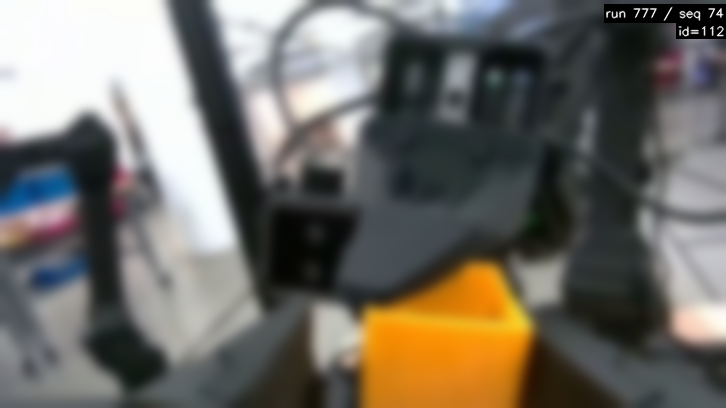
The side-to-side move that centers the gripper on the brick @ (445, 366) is six millimetres right.
